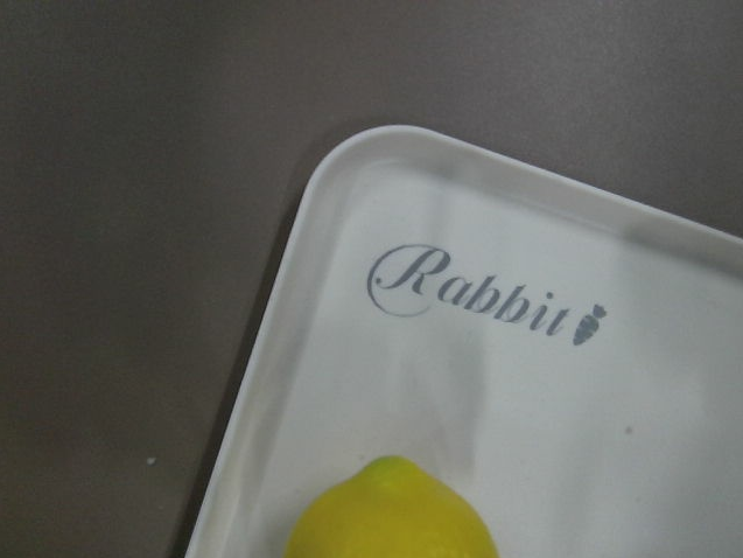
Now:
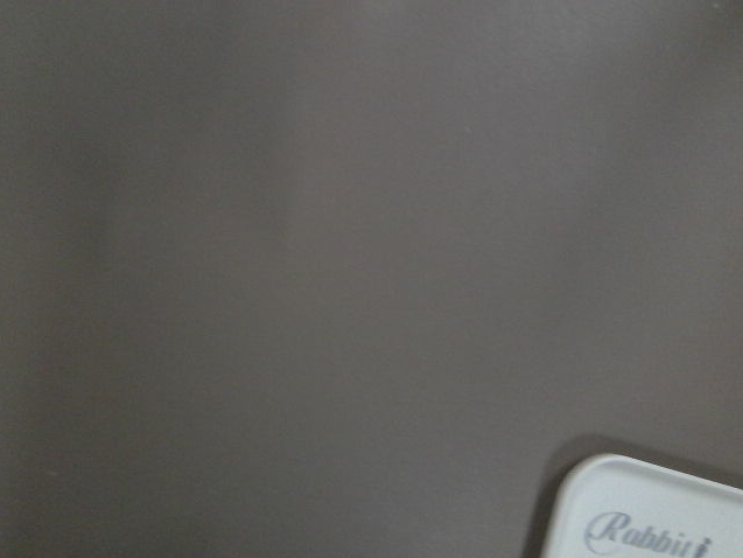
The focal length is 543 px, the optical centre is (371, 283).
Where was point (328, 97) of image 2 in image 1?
out of view
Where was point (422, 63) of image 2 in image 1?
out of view
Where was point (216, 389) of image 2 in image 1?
out of view
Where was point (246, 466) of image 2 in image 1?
out of view
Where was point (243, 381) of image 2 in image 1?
out of view
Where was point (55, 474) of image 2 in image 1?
out of view
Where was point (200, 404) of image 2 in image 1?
out of view
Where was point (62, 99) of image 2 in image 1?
out of view
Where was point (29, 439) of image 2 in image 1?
out of view
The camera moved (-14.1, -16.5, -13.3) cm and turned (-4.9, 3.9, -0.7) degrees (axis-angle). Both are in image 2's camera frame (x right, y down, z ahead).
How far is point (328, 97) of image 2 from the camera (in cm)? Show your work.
Same point in image 1: out of view, so can't triangulate
Depth by eye: about 29.3 cm
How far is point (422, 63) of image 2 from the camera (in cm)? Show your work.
Same point in image 1: out of view, so can't triangulate
Depth by eye: about 30.3 cm
